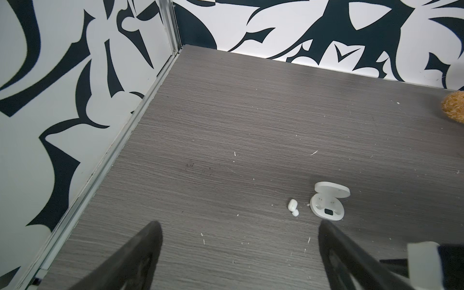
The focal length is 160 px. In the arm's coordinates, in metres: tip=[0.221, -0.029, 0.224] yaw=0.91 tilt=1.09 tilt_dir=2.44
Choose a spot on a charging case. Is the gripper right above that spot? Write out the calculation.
Charging case: at (326, 206)
Going straight down, the gripper lands at: (227, 252)
Offset right in the image: about 0.183 m
Offset up in the image: about 0.066 m
Image right, in the arm's axes = (cos(yaw), sin(yaw)) = (cos(0.91), sin(0.91)) = (0.614, 0.790)
Image up, in the arm's axes = (-sin(yaw), cos(yaw)) = (-0.790, 0.614)
Move = offset right * image right + offset up * image up = 0.183 * (0.614, 0.790) + 0.066 * (-0.790, 0.614) = (0.060, 0.185) m
Target = tip + move = (0.221, -0.029) + (0.060, 0.185) = (0.281, 0.156) m
Length of the move = sqrt(0.060^2 + 0.185^2) = 0.194 m
Lined up (within 0.02 m)? 0.194 >= 0.02, so no
